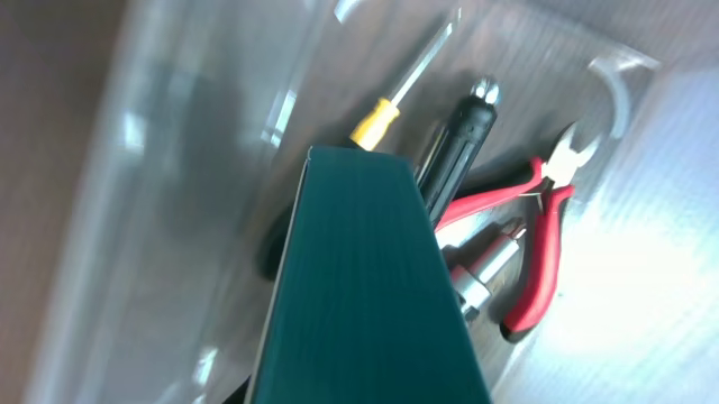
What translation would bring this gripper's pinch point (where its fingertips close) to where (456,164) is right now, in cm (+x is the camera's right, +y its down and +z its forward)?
(3.9, -4.9, 5.4)

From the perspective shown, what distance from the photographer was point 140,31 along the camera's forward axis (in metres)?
0.173

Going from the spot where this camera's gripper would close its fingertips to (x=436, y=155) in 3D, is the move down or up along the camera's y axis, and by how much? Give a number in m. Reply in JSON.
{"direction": "up", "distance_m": 0.053}

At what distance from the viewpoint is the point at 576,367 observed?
19.4 cm

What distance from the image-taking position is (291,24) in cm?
16.9

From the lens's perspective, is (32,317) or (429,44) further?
(32,317)

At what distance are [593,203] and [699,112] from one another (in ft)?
0.206

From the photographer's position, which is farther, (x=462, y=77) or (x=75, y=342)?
(x=75, y=342)

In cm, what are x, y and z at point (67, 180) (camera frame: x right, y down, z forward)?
(-15.2, -1.2, 18.6)

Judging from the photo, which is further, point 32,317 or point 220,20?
point 32,317

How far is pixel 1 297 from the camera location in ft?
0.650

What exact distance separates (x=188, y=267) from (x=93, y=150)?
75mm

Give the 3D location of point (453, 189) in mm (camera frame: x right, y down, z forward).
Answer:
(38, -6, 151)

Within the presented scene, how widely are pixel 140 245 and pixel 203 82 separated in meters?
0.090

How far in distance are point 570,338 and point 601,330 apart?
1.7 cm

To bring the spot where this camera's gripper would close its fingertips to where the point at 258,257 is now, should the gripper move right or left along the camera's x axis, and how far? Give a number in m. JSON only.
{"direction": "left", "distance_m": 0.052}

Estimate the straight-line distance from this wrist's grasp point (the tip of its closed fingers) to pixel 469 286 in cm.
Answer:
8.2

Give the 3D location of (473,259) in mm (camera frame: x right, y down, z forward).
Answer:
(53, 27, 173)

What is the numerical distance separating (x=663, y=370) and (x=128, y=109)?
308mm

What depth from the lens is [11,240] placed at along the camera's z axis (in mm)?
192

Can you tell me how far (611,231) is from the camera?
181 millimetres

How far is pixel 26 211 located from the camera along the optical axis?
18.9 centimetres

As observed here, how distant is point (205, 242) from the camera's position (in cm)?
18.8

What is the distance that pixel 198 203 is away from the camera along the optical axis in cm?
18.5
